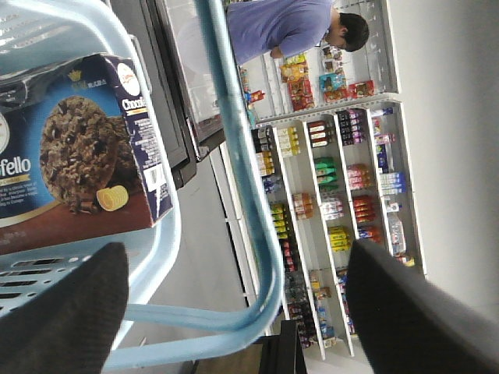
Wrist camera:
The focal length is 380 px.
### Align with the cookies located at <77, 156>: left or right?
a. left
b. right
a. left

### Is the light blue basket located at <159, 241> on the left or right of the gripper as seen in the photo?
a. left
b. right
a. left

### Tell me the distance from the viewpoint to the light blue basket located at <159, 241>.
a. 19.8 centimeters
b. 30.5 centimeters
b. 30.5 centimeters

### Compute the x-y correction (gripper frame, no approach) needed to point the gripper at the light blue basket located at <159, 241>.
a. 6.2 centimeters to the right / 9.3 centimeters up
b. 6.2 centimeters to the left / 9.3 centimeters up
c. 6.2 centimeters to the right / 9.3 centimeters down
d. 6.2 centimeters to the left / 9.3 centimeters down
d. 6.2 centimeters to the left / 9.3 centimeters down

